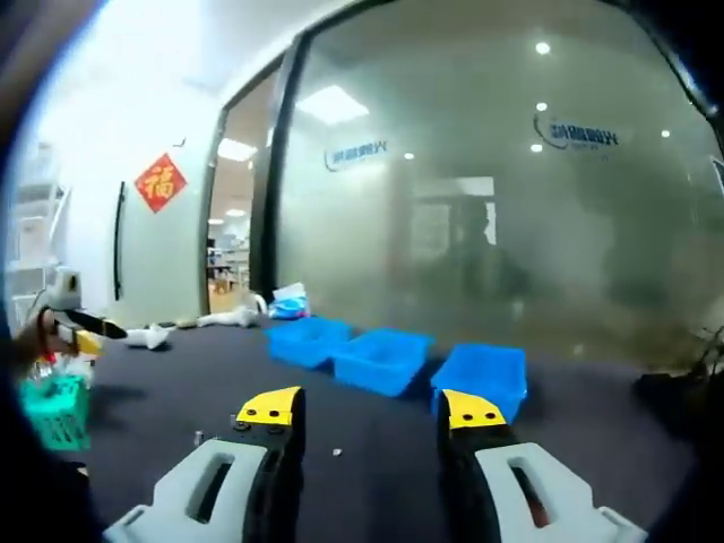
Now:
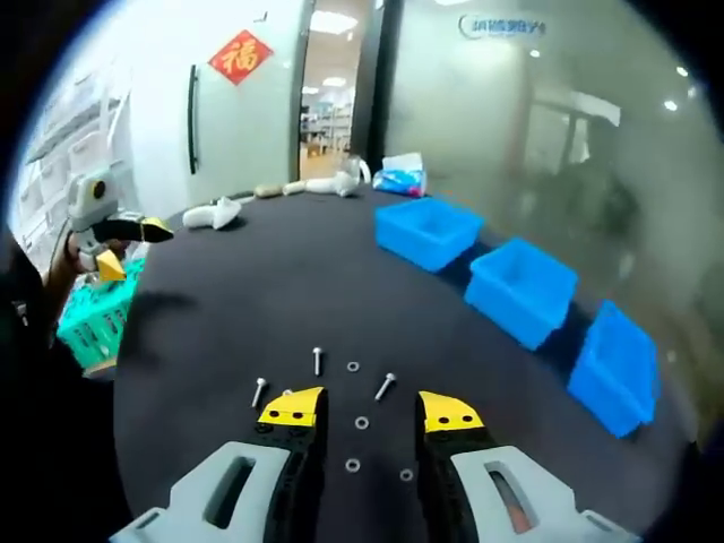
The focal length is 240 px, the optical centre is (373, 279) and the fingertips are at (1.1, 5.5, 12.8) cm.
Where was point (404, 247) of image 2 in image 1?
[290, 353]
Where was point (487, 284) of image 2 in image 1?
[351, 363]
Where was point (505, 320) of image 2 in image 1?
[368, 383]
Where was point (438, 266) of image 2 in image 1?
[318, 361]
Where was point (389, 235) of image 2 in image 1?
[278, 347]
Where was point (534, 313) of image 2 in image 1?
[392, 371]
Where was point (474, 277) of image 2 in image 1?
[337, 361]
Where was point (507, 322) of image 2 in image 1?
[370, 384]
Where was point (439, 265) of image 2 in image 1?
[319, 360]
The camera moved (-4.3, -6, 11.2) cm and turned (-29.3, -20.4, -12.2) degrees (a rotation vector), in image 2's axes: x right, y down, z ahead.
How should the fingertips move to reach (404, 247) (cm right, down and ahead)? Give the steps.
In image 1: (290, 353)
Lens distortion: too large to triangulate
Depth by eye ≈ 33.1 cm
Right of the camera = (x - centre x) · depth / focal length = (404 - 373) · 33.1 / 240 = 4.3 cm
Down from the camera = (y - centre y) · depth / focal length = (247 - 279) · 33.1 / 240 = -4.4 cm
Offset = (right, down, depth) - fingertips = (4.3, -4.4, 33.1) - (1.1, 5.5, 12.8) = (3.2, -9.9, 20.3) cm
Between the fingers? no
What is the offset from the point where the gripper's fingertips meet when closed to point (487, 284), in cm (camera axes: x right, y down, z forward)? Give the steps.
In image 1: (351, 363)
Lens distortion: too large to triangulate
Depth by eye ≈ 24.1 cm
Right of the camera ≈ 12.3 cm
Down from the camera ≈ 0.6 cm
Offset = (right, down, depth) - fingertips = (12.3, 0.6, 24.1) - (1.1, 5.5, 12.8) = (11.2, -4.9, 11.3) cm
Between the fingers? no
